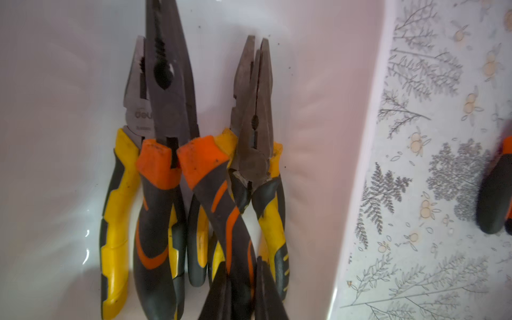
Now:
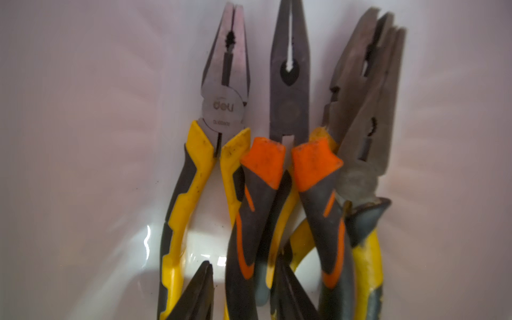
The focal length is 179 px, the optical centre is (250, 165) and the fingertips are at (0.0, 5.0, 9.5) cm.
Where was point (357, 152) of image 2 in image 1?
[250, 142]
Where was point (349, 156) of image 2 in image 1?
[244, 146]
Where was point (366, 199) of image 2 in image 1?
[262, 178]
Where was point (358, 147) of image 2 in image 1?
[250, 139]
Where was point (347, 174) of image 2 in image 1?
[245, 160]
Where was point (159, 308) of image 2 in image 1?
[102, 298]
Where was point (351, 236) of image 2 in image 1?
[255, 210]
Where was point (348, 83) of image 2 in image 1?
[241, 91]
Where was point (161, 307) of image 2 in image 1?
[103, 296]
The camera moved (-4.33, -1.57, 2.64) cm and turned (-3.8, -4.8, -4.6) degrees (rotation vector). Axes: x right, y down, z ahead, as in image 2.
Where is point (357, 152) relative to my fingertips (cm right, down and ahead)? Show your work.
Match in image 1: (250, 142)
Lens distortion: small
Without the rotation = (250, 142) rotated by (3.8, 4.8, 4.6) degrees = (267, 130)
Shift in x = 267 - 357 = -90 px
Pixels from centre = 267 - 250 = 17 px
Depth = (focal length * move right - pixels from centre * move ahead) / shift = (179 * (-4.33) - 17 * 2.64) / (-90) = (-775.07 - 44.88) / (-90) = -819.95 / (-90) = 9.1 cm
Right of the camera = (x - centre x) * depth / focal length = (357 - 250) * 9.1 / 179 = 5.4 cm
Down from the camera = (y - centre y) * depth / focal length = (152 - 165) * 9.1 / 179 = -0.7 cm
Offset = (right, down, depth) - fingertips = (5.4, -0.7, 9.1) - (0.0, 5.0, 9.5) = (5.4, -5.7, -0.4) cm
Would closing now pinch that exact spot? no
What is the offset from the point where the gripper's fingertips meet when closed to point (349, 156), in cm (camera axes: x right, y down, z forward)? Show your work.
Match in image 1: (244, 146)
Lens distortion: small
Without the rotation = (244, 146) rotated by (3.8, 4.8, 4.6) degrees = (261, 134)
Shift in x = 261 - 349 = -88 px
Pixels from centre = 261 - 250 = 11 px
Depth = (focal length * move right - pixels from centre * move ahead) / shift = (179 * (-4.33) - 11 * 2.64) / (-88) = (-775.07 - 29.04) / (-88) = -804.11 / (-88) = 9.1 cm
Right of the camera = (x - centre x) * depth / focal length = (349 - 250) * 9.1 / 179 = 5.0 cm
Down from the camera = (y - centre y) * depth / focal length = (156 - 165) * 9.1 / 179 = -0.5 cm
Offset = (right, down, depth) - fingertips = (5.0, -0.5, 9.1) - (0.0, 5.0, 9.5) = (5.0, -5.5, -0.4) cm
Would closing now pinch that exact spot? no
